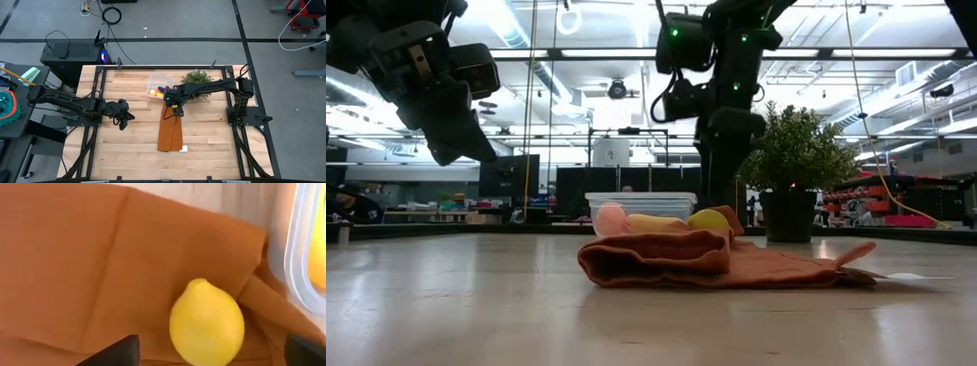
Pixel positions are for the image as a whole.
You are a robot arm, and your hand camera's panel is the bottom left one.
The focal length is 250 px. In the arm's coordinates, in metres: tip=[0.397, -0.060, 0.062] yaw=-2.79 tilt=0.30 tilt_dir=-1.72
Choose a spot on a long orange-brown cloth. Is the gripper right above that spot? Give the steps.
Long orange-brown cloth: at (61, 268)
Where the gripper would land: (202, 330)
Offset right in the image ≈ -0.080 m
Offset up in the image ≈ 0.034 m
Image right, in the arm's axes = (cos(yaw), sin(yaw)) = (cos(-2.79), sin(-2.79)) = (-0.939, -0.344)
Image up, in the arm's axes = (-sin(yaw), cos(yaw)) = (0.344, -0.939)
Move = offset right × image right + offset up × image up = -0.080 × (-0.939, -0.344) + 0.034 × (0.344, -0.939) = (0.087, -0.004) m
Target = tip + move = (0.397, -0.060) + (0.087, -0.004) = (0.484, -0.064) m
Length of the move = √(0.087² + (-0.004)²) = 0.087 m
Lined up (within 0.02 m)? 0.087 ≥ 0.02, so no
